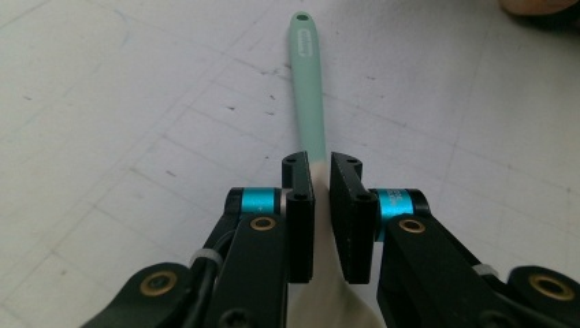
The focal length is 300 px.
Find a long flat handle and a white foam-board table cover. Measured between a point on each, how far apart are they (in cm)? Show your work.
Long flat handle: at (308, 89), depth ≈ 13.6 cm
White foam-board table cover: at (125, 123), depth ≈ 13.8 cm
Offset across the image ≈ 8.7 cm
Depth offset = 13.8 - 13.6 = 0.2 cm
Total distance = √(offset across the image² + depth offset²) = √(8.7² + 0.2²) = 8.7 cm
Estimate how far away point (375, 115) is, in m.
0.144
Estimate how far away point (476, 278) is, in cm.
5.2
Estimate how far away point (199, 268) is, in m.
0.060
